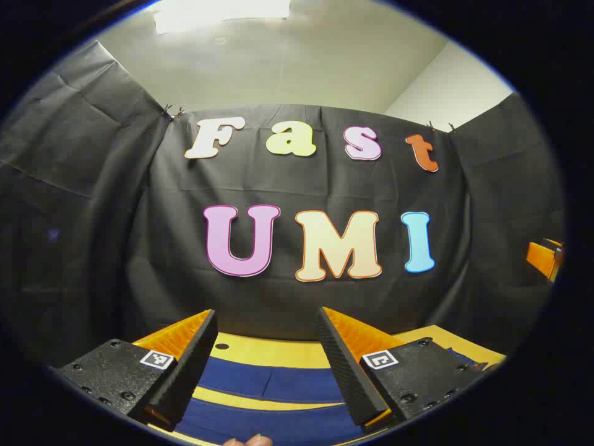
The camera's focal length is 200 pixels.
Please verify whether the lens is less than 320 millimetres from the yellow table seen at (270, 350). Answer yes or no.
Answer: No
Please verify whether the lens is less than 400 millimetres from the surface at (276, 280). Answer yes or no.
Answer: No
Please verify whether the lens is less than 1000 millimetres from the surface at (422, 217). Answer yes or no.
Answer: Yes
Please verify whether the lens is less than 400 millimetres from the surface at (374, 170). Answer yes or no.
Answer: No
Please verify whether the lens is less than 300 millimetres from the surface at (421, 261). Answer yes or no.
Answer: No
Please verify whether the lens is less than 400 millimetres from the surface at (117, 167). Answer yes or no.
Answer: No
